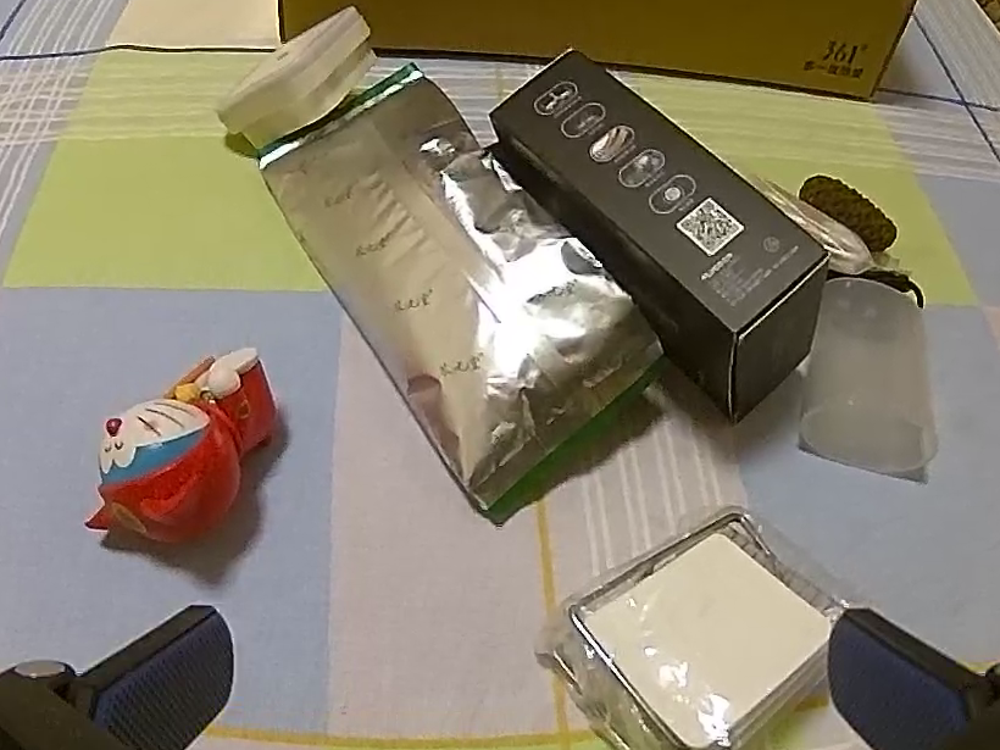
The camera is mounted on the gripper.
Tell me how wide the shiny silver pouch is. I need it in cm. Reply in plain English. I'd put it at 7.9 centimetres.
